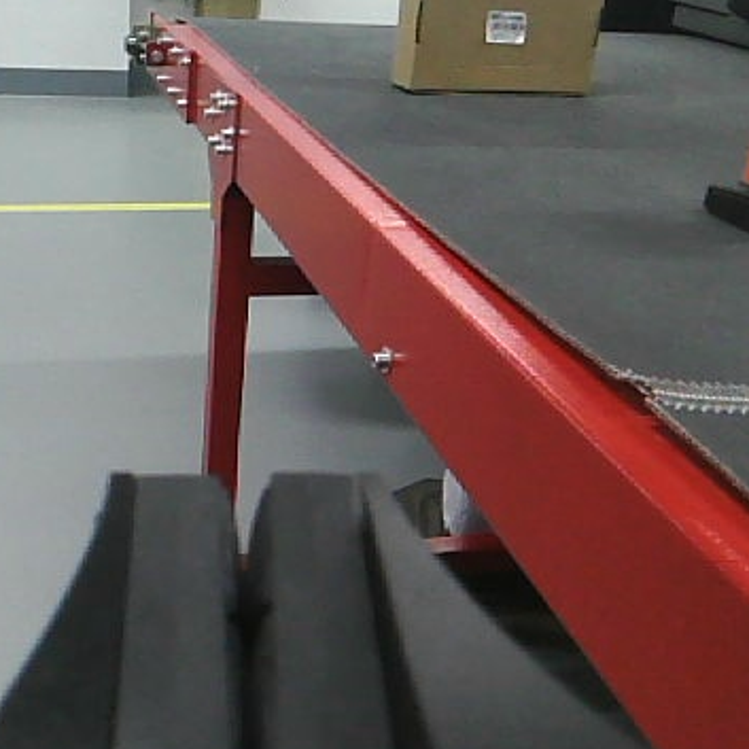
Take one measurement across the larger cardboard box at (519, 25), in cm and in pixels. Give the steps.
Actual span ≈ 19.5 cm
Edge pixels: (399, 19), (597, 29)
Span in pixels = √((597 − 399)² + (29 − 19)²) = 198 px
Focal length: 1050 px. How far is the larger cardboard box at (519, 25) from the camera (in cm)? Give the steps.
Distance from the camera = focal length × actual span ÷ span in pixels = 1050 × 19.5 ÷ 198 = 103.4 cm
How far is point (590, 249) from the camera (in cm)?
67.8
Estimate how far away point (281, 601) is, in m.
0.097
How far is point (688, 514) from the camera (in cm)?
38.7
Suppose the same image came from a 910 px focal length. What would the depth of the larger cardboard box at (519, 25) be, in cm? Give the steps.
Distance from the camera = focal length × actual span ÷ span in pixels = 910 × 19.5 ÷ 198 = 89.6 cm
